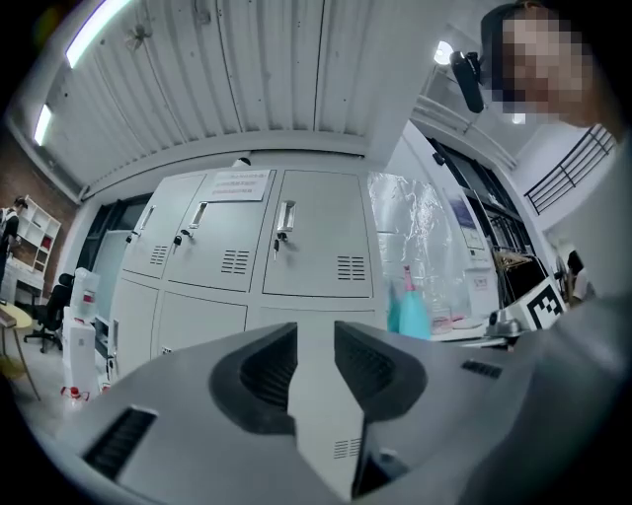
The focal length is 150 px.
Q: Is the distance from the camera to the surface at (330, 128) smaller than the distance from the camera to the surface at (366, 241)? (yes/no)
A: no
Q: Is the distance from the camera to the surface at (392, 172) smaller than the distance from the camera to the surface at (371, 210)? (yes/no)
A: no
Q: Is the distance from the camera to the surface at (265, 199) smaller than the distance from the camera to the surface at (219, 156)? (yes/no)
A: yes
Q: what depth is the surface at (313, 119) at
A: around 1119 mm
